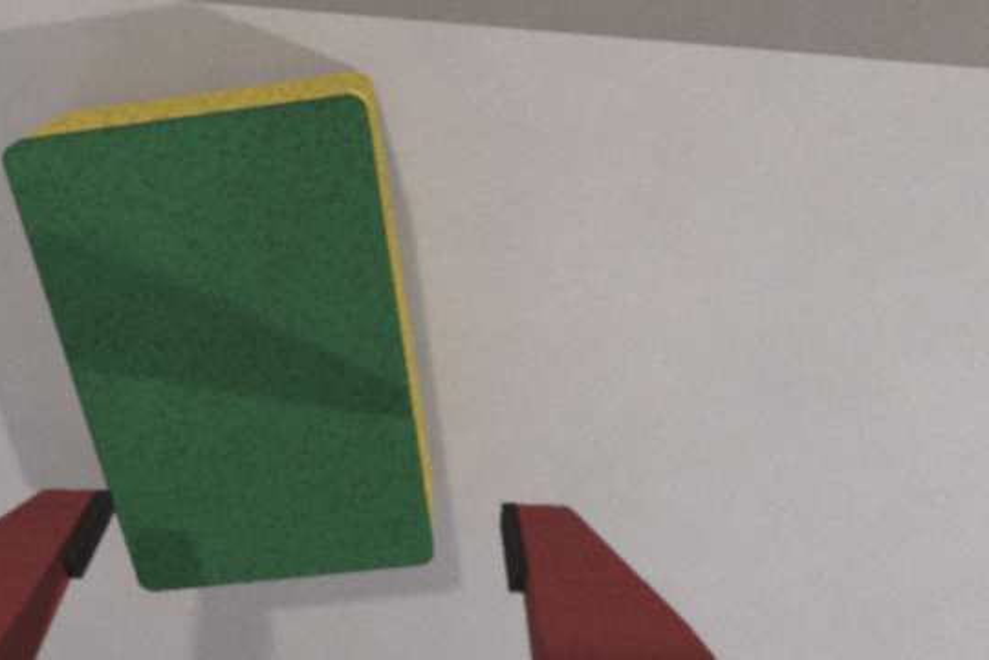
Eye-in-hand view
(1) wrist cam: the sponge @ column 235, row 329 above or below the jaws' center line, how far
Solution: Up: 20 mm
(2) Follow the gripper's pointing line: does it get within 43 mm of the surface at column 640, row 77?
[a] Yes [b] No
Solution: b
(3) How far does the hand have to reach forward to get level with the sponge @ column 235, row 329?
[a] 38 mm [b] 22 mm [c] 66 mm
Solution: b
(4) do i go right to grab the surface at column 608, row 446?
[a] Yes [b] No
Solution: a
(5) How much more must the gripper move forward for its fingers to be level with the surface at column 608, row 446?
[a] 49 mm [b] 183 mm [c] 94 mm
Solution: a
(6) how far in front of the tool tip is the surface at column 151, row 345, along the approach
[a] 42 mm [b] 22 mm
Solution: b
